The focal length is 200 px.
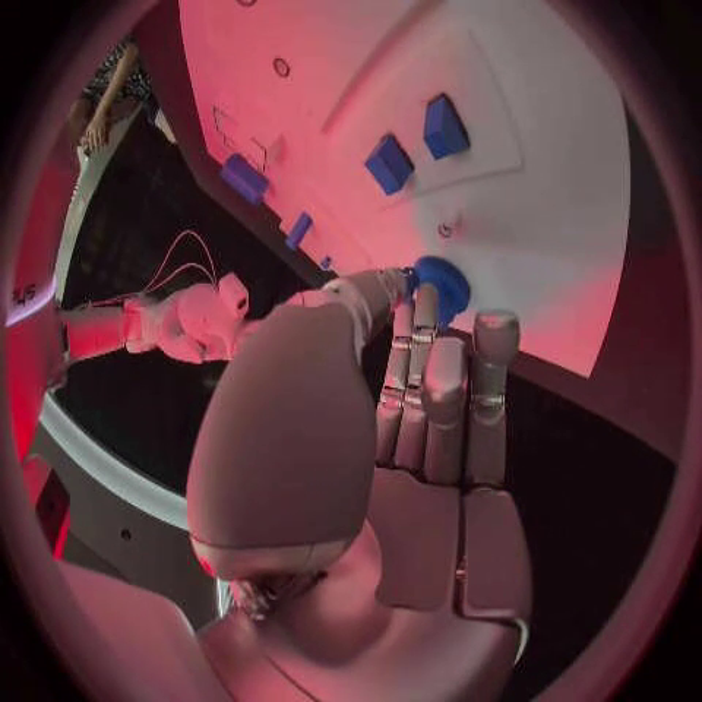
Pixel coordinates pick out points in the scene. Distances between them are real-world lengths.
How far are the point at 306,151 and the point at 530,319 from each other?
0.748ft

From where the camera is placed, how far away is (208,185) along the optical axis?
0.41 m

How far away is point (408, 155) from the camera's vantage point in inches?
3.57

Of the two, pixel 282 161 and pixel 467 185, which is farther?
pixel 282 161

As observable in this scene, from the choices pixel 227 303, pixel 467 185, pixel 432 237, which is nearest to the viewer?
pixel 467 185

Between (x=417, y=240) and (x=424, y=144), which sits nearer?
(x=424, y=144)

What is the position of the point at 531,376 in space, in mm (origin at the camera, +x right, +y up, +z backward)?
(221, -25, -186)

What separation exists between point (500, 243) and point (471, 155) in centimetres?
5.3

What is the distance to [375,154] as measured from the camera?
0.285 ft

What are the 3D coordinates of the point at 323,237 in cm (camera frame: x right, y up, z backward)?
(-4.3, 13.2, -26.7)

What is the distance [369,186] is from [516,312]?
15.3 cm

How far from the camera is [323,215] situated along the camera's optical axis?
21.7 cm

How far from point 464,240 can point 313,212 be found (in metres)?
0.18

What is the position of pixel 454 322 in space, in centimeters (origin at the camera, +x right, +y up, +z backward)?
(13.2, 3.1, -24.1)

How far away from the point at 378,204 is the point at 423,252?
2.15 inches

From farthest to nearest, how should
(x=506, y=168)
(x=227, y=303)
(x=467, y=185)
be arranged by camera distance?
(x=227, y=303) → (x=467, y=185) → (x=506, y=168)

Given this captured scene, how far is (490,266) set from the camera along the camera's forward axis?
122 millimetres

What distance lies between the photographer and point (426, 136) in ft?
0.20

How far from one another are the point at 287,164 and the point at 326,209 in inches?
2.40

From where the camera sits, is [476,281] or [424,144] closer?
[424,144]

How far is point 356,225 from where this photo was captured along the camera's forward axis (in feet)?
0.65

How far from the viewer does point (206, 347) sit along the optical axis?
0.954ft

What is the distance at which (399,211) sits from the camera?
141mm
